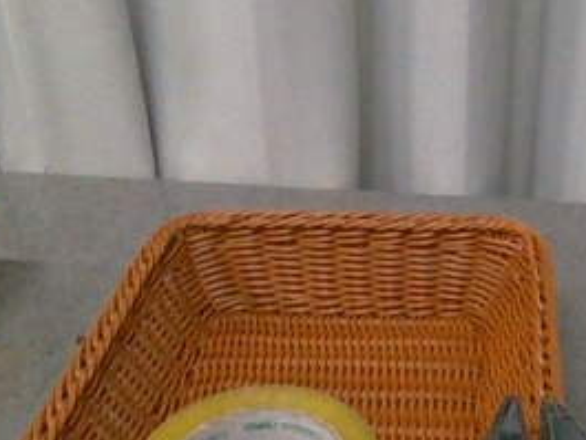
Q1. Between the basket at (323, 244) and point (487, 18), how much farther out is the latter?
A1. Roughly 3.4 inches.

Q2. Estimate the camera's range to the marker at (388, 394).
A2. I can't find the marker in this picture.

